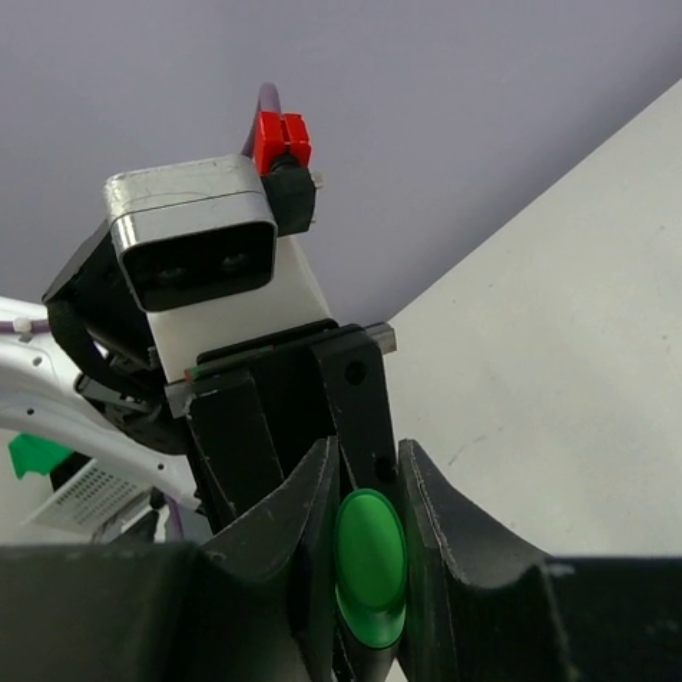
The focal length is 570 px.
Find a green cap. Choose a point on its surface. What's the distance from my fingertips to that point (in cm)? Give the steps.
Where the fingertips would meet: pixel (370, 420), depth ≈ 14.9 cm
Green cap: pixel (371, 566), depth ≈ 11.5 cm
Ahead = object depth - fingertip depth = 11.5 - 14.9 = -3.4 cm
Right of the fingertips ≈ 0.1 cm
Down from the fingertips ≈ 2.6 cm
Distance = sqrt(ahead^2 + right^2 + down^2) = sqrt((-3.4)^2 + 0.1^2 + 2.6^2) = 4.3 cm
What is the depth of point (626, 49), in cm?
62.4
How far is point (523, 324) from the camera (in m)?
0.563
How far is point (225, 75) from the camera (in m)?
0.579
